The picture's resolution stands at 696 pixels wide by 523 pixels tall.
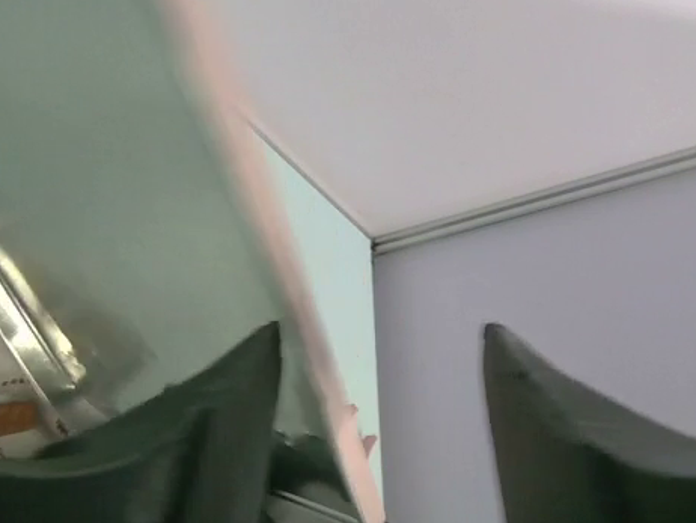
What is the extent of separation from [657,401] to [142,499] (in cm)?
90.1

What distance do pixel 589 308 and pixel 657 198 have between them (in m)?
0.214

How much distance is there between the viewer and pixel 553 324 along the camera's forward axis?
3.049ft

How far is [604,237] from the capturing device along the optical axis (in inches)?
37.13

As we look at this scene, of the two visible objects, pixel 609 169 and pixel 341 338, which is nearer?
pixel 341 338

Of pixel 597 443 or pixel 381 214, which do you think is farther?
pixel 381 214

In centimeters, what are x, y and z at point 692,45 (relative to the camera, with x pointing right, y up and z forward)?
(42.9, 26.9, 70.4)

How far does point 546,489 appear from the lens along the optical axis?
0.085 metres

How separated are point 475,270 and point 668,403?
372mm

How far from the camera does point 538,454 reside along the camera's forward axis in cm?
9.0

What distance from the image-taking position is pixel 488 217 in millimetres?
1036

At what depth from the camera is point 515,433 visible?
0.346ft

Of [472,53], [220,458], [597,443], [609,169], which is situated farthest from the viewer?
[609,169]

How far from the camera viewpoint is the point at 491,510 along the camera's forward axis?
2.846 ft

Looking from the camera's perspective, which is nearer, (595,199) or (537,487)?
(537,487)

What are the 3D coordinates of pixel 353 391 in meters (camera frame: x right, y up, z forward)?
(0.009, -0.191, 0.869)

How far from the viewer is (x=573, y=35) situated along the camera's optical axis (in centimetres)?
68.6

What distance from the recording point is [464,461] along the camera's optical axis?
0.913 meters

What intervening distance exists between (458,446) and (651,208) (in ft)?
1.626

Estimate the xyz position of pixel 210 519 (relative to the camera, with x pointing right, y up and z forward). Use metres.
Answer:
(-0.021, -0.040, 0.091)

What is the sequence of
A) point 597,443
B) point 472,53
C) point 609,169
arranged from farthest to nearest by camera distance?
point 609,169
point 472,53
point 597,443

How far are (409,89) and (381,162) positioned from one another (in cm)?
16.0

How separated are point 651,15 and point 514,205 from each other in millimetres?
409
